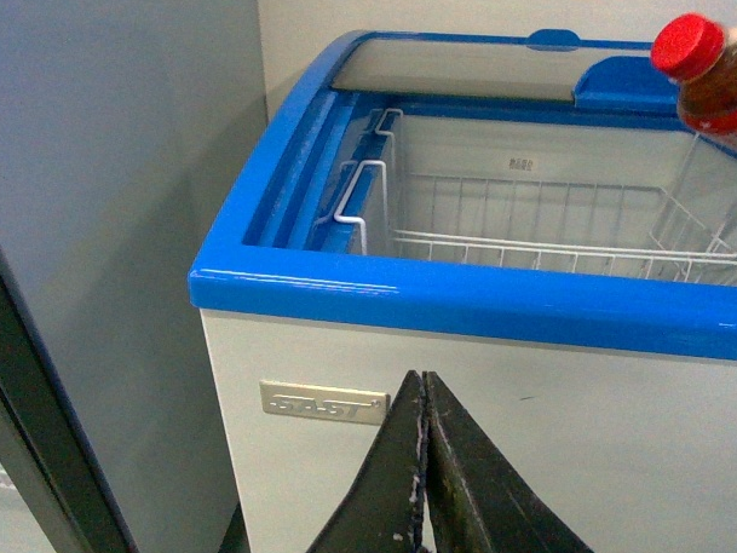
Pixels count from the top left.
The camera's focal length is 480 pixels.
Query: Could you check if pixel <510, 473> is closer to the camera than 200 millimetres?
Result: yes
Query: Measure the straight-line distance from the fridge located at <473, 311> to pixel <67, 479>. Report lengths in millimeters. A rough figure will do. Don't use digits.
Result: three hundred ninety-six millimetres
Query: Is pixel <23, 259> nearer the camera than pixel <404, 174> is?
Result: yes
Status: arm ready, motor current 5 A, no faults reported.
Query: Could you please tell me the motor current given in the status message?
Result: 5 A
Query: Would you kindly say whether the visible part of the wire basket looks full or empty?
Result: It looks empty
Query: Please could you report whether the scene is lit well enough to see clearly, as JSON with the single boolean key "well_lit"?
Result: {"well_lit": true}
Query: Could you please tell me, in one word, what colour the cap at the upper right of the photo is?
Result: Red
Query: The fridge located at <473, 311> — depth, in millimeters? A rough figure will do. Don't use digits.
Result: two hundred seventeen millimetres
